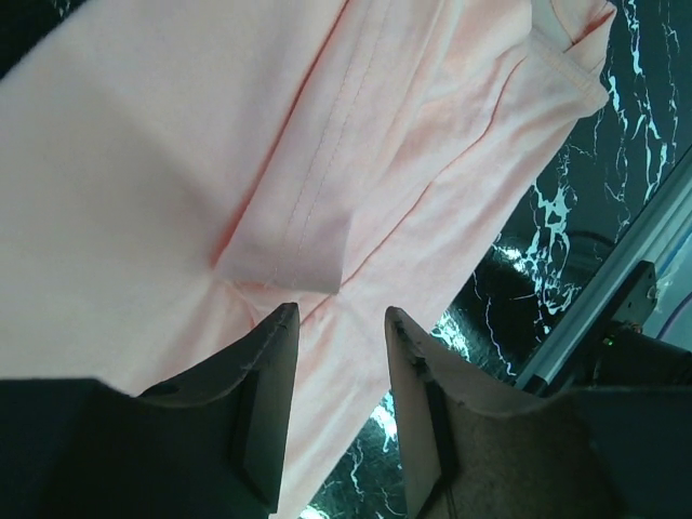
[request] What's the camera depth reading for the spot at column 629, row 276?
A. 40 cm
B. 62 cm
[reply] A
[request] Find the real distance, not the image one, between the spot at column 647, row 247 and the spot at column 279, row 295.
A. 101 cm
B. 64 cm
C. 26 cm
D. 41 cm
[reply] D
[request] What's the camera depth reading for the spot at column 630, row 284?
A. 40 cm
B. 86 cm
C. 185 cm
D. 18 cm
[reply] A
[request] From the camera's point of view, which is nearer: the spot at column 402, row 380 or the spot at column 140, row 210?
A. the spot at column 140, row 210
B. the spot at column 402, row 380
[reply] B
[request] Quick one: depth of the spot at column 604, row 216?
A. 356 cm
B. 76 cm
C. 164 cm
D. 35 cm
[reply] D
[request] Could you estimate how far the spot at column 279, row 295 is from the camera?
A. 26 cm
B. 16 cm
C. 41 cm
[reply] B
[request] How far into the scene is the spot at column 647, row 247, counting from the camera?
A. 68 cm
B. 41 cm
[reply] B
